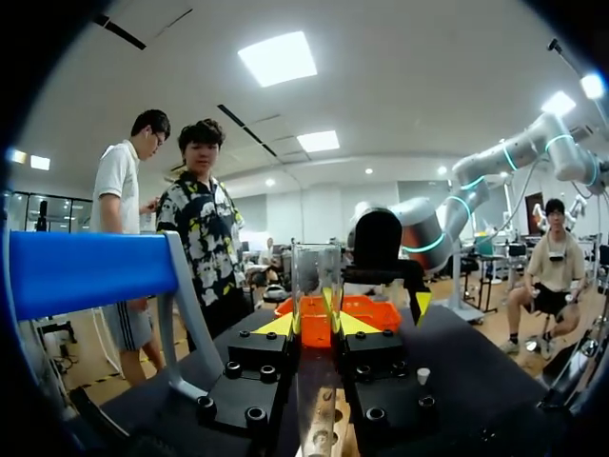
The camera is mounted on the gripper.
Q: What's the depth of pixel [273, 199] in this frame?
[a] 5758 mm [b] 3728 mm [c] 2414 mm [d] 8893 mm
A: [a] 5758 mm
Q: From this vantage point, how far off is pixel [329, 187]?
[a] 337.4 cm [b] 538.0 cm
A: [b] 538.0 cm
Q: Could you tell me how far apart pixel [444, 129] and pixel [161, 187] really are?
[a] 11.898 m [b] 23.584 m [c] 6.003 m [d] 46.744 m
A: [c] 6.003 m
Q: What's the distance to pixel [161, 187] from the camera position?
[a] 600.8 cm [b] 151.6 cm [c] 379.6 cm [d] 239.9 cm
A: [c] 379.6 cm
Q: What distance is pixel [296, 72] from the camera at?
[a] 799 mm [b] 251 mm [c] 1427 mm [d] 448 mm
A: [c] 1427 mm
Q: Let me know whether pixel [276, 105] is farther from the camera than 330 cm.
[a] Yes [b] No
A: [b] No
